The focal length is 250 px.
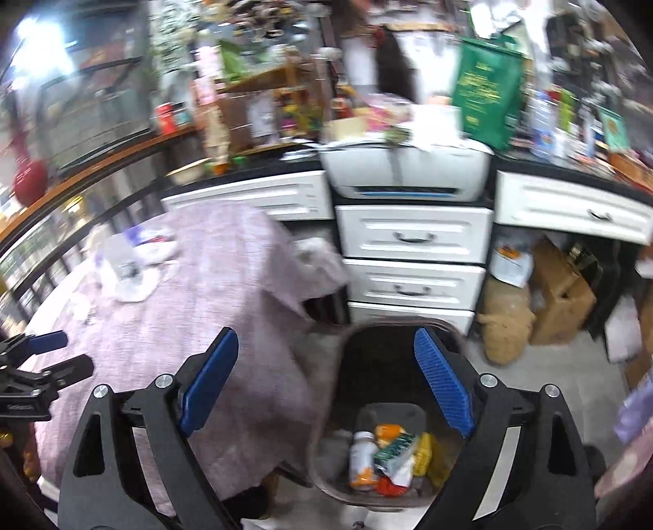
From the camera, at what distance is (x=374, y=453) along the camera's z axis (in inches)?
15.52

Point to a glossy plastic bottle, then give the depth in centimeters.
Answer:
(361, 459), 39.0 centimeters

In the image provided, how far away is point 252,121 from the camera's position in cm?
84.6

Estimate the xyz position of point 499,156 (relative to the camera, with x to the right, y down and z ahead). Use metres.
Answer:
(0.432, -0.271, 0.481)

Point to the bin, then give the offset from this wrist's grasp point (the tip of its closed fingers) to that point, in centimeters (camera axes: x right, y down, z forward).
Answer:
[384,351], offset (10.3, 12.6, 31.0)

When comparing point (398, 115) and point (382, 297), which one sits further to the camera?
point (382, 297)

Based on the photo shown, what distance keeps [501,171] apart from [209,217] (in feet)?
2.336

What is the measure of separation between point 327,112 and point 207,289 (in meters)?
0.849

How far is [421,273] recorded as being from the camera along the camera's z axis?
71.7cm

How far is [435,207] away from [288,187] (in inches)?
16.28

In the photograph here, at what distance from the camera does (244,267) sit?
1.005 feet

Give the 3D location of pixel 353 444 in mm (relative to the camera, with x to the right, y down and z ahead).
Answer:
(56, 403, 452)

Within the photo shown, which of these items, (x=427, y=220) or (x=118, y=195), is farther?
(x=118, y=195)

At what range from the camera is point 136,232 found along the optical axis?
16.82 inches

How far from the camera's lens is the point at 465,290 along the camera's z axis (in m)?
0.694

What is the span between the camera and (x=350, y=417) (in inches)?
20.44

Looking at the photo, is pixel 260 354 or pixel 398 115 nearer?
pixel 260 354

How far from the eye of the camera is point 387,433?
44.6 cm

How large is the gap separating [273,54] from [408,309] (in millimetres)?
1002
